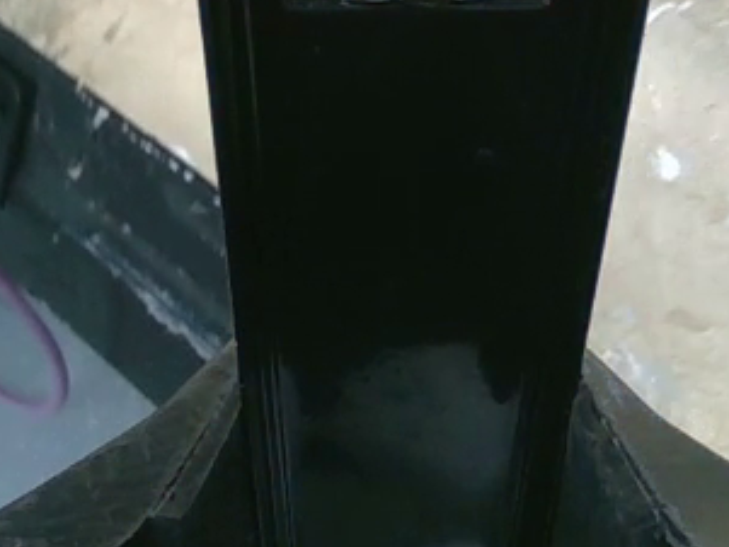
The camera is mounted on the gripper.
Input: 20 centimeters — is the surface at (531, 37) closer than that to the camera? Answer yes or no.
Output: yes
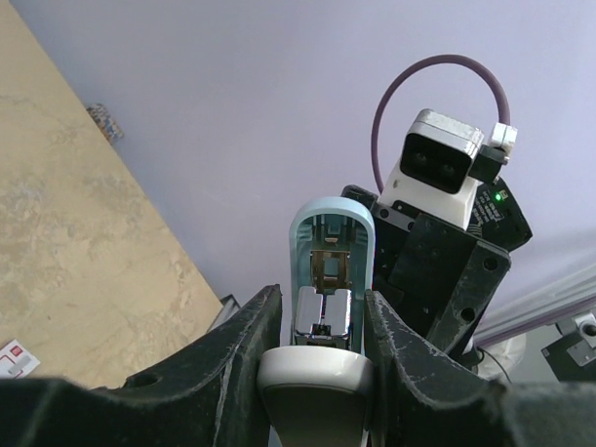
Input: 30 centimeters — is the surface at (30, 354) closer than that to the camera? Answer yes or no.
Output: no
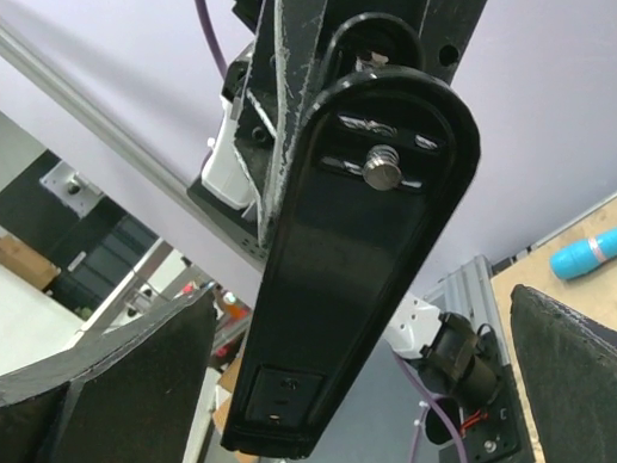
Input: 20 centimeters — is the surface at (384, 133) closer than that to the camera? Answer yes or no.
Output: yes
